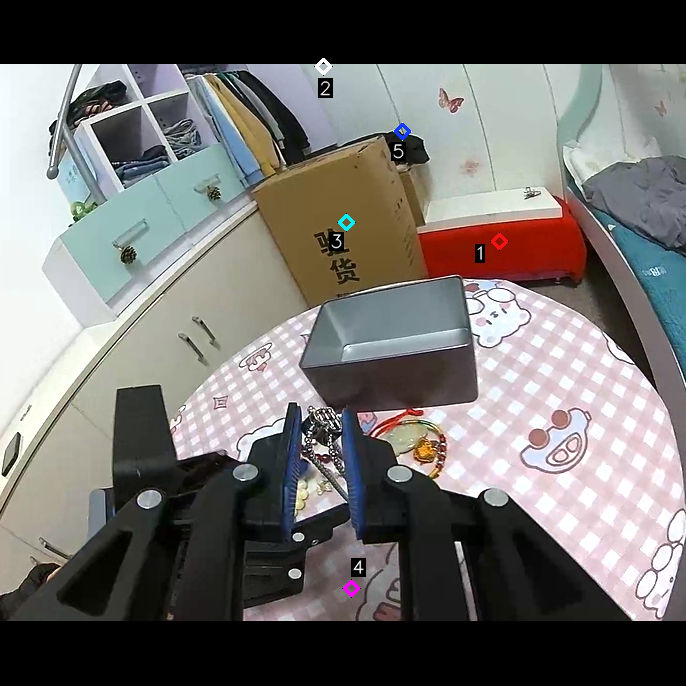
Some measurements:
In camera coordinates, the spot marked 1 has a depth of 114.9 cm.
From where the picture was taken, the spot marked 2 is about 105.7 cm away.
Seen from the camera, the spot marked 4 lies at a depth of 16.9 cm.
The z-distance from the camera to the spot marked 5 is 123.3 cm.
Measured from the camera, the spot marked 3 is 95.5 cm away.
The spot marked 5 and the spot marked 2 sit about 50.2 cm from each other.
